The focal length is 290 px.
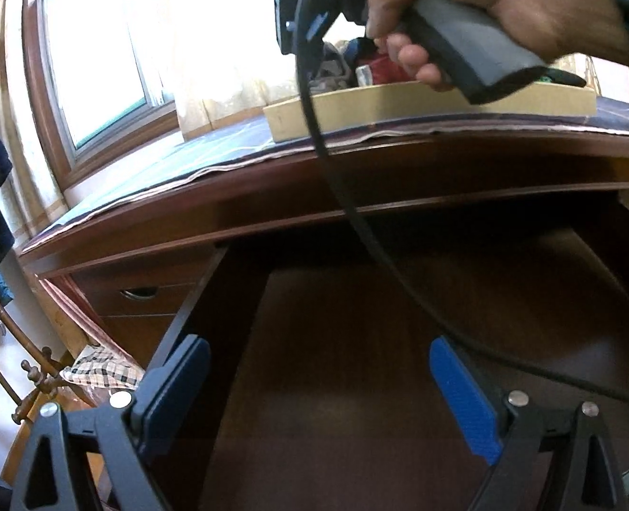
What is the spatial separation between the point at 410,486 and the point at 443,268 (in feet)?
0.699

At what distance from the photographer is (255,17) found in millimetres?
529

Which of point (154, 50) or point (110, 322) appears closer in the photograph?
point (110, 322)

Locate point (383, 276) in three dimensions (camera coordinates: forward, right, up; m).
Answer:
(0.294, 0.071, -0.021)

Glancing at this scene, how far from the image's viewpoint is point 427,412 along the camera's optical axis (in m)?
0.165

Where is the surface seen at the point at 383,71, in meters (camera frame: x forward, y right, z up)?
(0.183, 0.051, 0.139)

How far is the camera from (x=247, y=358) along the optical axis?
0.785 ft

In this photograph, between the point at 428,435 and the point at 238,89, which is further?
the point at 238,89

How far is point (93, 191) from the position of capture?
3.009 feet

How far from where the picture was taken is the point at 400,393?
18.2 centimetres

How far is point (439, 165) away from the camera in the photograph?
0.173 meters

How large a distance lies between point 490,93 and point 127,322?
495mm

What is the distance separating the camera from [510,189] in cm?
17.8

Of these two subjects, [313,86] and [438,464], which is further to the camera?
[313,86]

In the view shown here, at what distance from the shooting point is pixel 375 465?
143 millimetres

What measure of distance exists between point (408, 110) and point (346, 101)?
0.155 ft

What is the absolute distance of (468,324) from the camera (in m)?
0.216

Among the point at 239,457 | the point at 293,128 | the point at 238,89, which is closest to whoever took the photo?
the point at 239,457

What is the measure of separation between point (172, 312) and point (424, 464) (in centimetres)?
33.0

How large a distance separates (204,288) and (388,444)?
0.169 meters

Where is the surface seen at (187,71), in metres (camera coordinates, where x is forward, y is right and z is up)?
(0.621, -0.345, 0.498)

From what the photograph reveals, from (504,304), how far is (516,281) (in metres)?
0.037

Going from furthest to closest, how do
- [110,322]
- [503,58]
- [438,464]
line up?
[110,322] > [438,464] > [503,58]
